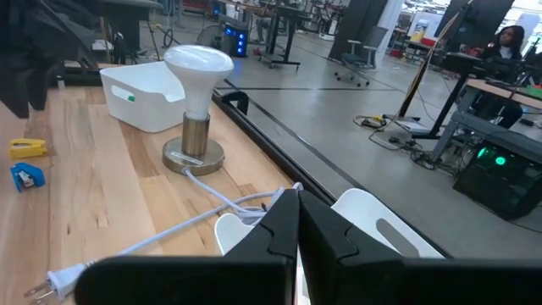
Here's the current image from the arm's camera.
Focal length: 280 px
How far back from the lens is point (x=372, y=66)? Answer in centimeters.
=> Roughly 498.8 centimeters
